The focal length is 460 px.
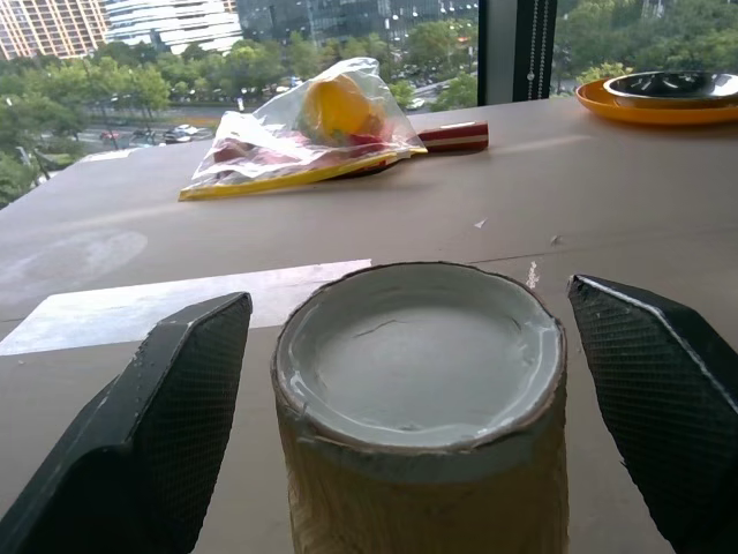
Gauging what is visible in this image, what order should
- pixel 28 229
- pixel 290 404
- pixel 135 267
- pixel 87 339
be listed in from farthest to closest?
1. pixel 28 229
2. pixel 135 267
3. pixel 87 339
4. pixel 290 404

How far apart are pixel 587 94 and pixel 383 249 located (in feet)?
1.32

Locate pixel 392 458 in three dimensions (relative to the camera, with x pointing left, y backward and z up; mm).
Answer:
(-3, -60, -24)

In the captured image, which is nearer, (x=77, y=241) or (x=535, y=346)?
(x=535, y=346)

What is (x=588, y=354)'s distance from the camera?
0.09 meters

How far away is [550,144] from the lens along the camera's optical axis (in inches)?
18.33

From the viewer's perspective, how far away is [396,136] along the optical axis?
437mm

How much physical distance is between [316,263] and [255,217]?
0.382 ft

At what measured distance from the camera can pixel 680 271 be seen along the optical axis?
23.7cm

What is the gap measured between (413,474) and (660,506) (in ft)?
0.13

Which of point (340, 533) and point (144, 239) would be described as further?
point (144, 239)

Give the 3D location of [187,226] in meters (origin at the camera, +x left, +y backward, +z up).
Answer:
(0.153, -0.386, 0.042)

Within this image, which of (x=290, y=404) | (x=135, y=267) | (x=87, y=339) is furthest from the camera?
(x=135, y=267)

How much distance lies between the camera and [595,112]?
50.8 cm

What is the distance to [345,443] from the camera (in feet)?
0.20

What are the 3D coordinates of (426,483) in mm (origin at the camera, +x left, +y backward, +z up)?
(-8, -61, -27)

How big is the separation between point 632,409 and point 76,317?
0.30 m

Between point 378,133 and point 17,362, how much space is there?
33.2cm

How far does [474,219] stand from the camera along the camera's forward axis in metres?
0.33

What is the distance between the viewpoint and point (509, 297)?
0.273ft

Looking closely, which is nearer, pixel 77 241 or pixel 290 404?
pixel 290 404

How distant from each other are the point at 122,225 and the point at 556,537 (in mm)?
427

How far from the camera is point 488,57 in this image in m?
1.01
